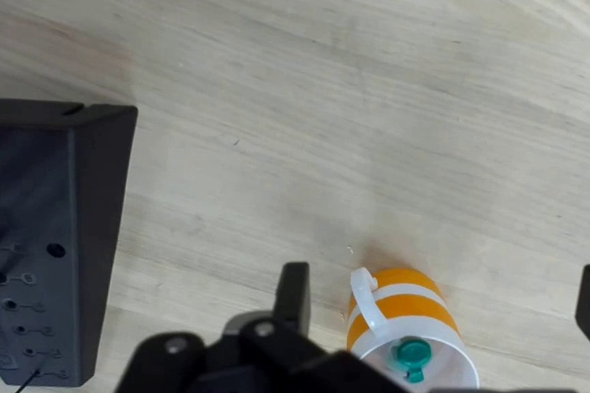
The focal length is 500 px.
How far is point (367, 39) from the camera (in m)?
0.278
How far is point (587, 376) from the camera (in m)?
0.374
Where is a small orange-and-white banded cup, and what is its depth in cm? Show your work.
Location: (411, 308)
Opposite edges: (347, 329), (458, 329)
Size in pixels = 458 - 347 = 111 px
Real size ~ 6.4 cm
Distance from the camera = focal length * real size / size in pixels = 500 * 6.4 / 111 = 28.8 cm
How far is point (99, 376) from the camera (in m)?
0.363
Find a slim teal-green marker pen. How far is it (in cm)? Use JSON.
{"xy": [415, 355], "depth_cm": 26.2}
